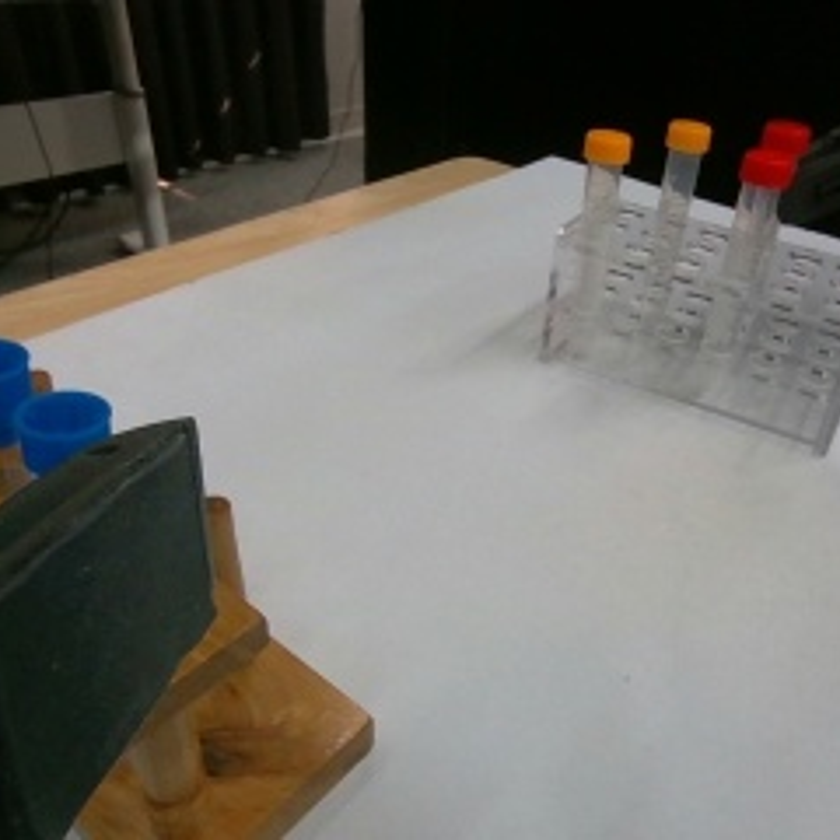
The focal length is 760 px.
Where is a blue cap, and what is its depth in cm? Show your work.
Location: (61, 418)
Edges: (22, 445), (100, 398)
Apparent size = sqrt((100 - 22)^2 + (445 - 398)^2) = 91 px
Real size: about 1.6 cm
Depth = focal length * real size / apparent size = 760 * 1.6 / 91 = 13.4 cm
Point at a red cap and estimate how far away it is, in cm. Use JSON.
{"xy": [768, 166], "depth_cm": 32.1}
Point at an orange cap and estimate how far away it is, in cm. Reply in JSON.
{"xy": [607, 145], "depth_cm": 35.1}
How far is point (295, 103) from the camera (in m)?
2.504
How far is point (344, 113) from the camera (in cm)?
275.7
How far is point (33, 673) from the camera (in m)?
0.060
